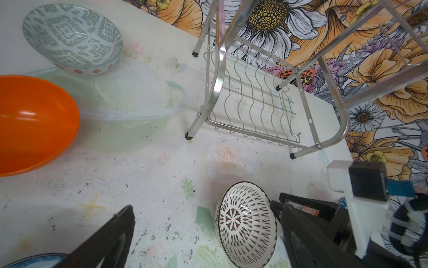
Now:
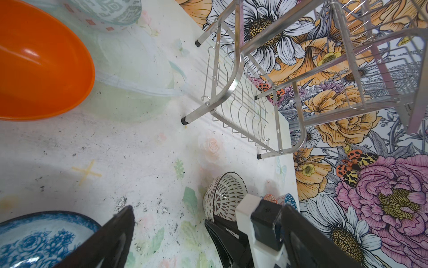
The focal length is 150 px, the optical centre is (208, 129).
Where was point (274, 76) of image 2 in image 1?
[295, 58]
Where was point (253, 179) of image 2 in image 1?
[289, 185]
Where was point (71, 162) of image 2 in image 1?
[77, 199]
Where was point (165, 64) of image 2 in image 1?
[161, 85]
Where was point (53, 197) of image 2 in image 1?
[63, 234]
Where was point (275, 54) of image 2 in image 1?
[287, 34]
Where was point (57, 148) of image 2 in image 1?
[64, 188]
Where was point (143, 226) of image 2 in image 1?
[152, 255]
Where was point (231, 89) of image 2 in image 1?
[216, 91]
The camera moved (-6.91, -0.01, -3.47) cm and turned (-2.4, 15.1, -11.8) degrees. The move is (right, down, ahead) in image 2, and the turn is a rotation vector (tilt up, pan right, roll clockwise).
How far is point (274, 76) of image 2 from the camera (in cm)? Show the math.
Same point in image 1: (295, 58)
Lens distortion: small, but non-square pixels can throw off triangulation
Depth ≈ 61.3 cm
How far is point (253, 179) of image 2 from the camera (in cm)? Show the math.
Same point in image 1: (289, 185)
Lens distortion: small
With the camera's turn undone = (289, 185) rotated by (2.4, -15.1, 11.8) degrees = (232, 183)
Disparity in x = 232 − 253 = -21 px
Pixels from centre = 232 − 208 = 24 px
Depth = (focal length × move right − pixels from centre × move ahead) / disparity = (150 × (-6.91) − 24 × (-3.47)) / (-21) = (-1036.5 − (-83.28)) / (-21) = -953.22 / (-21) = 45.4 cm
